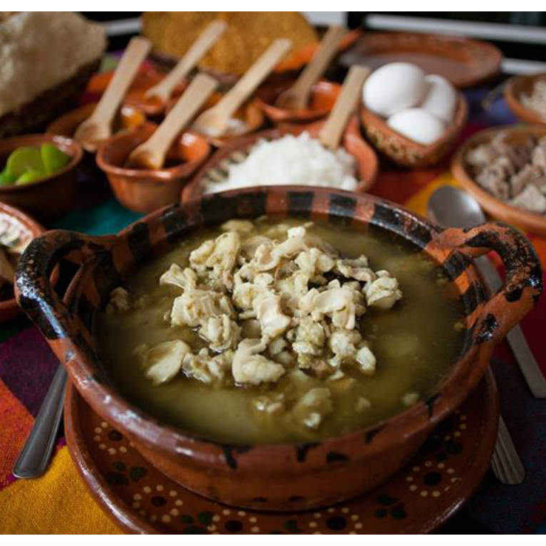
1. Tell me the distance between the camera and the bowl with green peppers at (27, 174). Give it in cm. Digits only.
54.0
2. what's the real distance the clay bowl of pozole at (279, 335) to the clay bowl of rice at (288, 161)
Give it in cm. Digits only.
19.8
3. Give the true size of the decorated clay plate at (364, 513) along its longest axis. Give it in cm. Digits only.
16.8
